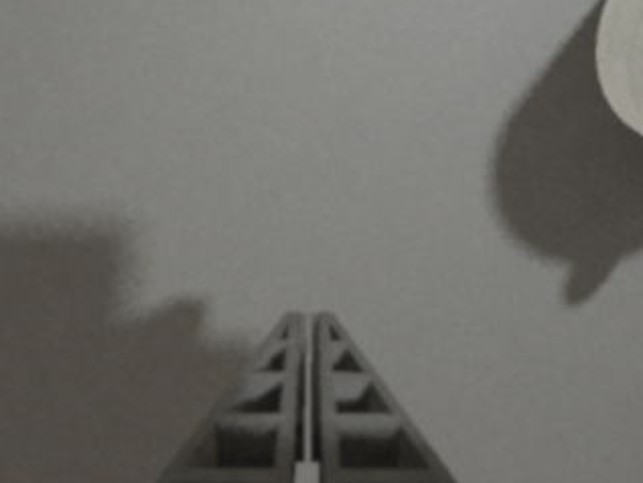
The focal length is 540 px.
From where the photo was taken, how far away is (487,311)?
0.231 metres

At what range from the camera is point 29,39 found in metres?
0.163

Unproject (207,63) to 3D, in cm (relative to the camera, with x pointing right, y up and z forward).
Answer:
(-3.7, 5.8, 17.1)

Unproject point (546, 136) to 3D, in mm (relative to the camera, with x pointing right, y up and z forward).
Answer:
(81, 38, 193)

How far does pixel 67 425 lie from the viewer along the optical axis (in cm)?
24.5

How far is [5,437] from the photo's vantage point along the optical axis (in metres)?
0.246

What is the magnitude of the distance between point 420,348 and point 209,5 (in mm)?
160

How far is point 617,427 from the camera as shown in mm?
271

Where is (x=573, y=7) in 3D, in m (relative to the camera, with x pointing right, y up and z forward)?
(0.083, 0.077, 0.170)

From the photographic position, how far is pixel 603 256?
0.221 m

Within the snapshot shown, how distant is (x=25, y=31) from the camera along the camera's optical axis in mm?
162

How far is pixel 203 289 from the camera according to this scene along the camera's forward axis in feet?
0.707

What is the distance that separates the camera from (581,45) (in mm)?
177
